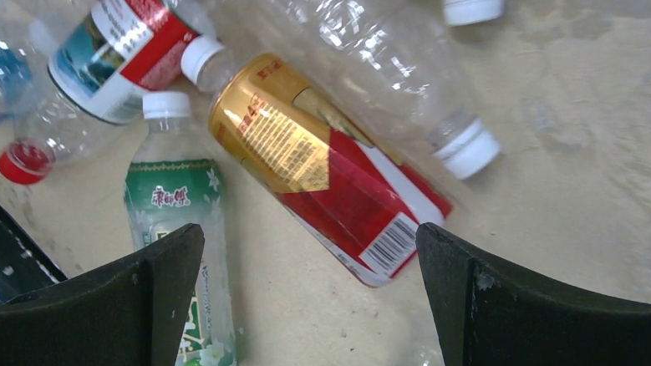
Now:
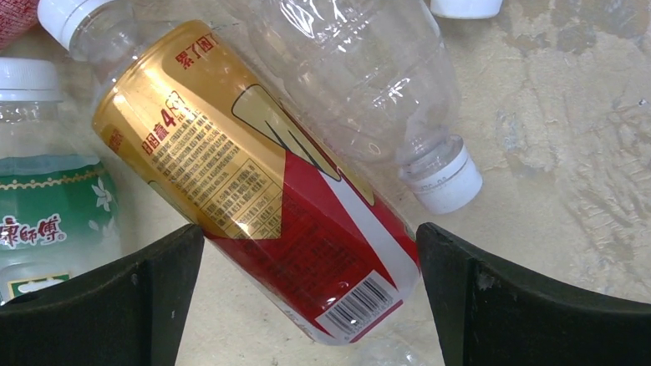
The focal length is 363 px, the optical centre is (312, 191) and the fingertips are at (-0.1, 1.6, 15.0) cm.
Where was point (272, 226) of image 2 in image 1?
[322, 181]
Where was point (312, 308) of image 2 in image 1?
[355, 247]
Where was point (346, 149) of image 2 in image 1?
[382, 131]
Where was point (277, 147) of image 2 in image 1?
[324, 125]
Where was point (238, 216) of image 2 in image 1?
[298, 175]
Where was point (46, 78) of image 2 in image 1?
[183, 103]
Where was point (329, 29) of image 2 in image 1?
[353, 41]
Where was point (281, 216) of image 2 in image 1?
[328, 173]
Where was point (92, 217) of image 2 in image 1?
[206, 192]
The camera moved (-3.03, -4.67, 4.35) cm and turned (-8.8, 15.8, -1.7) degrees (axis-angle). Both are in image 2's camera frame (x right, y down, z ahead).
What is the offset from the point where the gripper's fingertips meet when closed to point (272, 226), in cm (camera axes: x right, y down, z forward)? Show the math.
Same point in image 1: (322, 181)
Lens distortion: small
Without the rotation = (322, 181) rotated by (8.8, -15.8, 1.7) degrees = (220, 122)
Parallax in y = 122 - 226 = -104 px
Pixels from centre = 122 - 191 = -69 px
Depth = (focal length × move down - pixels from centre × move ahead) / parallax = (363 × (-4.67) - (-69) × 4.35) / (-104) = (-1695.21 - (-300.15)) / (-104) = -1395.06 / (-104) = 13.4 cm
Right of the camera = (x - centre x) × depth / focal length = (272 - 312) × 13.4 / 363 = -1.5 cm
Down from the camera = (y - centre y) × depth / focal length = (226 - 191) × 13.4 / 363 = 1.3 cm
From the fingertips = (right, down, depth) - fingertips = (-1.5, 1.3, 13.4) - (-0.1, 1.6, 15.0) = (-1.4, -0.3, -1.6) cm
Between the fingers? maybe
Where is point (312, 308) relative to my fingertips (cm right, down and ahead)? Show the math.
Same point in image 1: (355, 247)
Lens distortion: small
Without the rotation = (355, 247) rotated by (8.8, -15.8, 1.7) degrees = (253, 190)
Parallax in y = 190 - 308 = -118 px
Pixels from centre = 190 - 191 = -1 px
Depth = (focal length × move down - pixels from centre × move ahead) / parallax = (363 × (-4.67) - (-1) × 4.35) / (-118) = (-1695.21 - (-4.35)) / (-118) = -1690.86 / (-118) = 14.3 cm
Right of the camera = (x - centre x) × depth / focal length = (312 - 312) × 14.3 / 363 = 0.0 cm
Down from the camera = (y - centre y) × depth / focal length = (308 - 191) × 14.3 / 363 = 4.6 cm
From the fingertips = (right, down, depth) - fingertips = (0.0, 4.6, 14.3) - (-0.1, 1.6, 15.0) = (0.1, 3.0, -0.7) cm
Between the fingers? maybe
